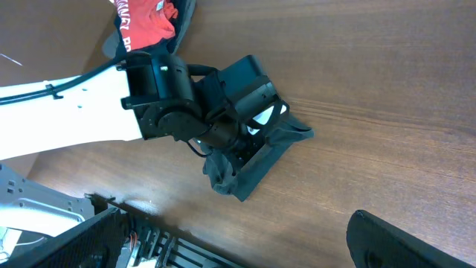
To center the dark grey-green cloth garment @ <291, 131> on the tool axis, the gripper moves 11.1 cm right and 12.9 cm down.
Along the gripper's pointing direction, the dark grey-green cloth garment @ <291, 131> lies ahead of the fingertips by 37.7 cm.
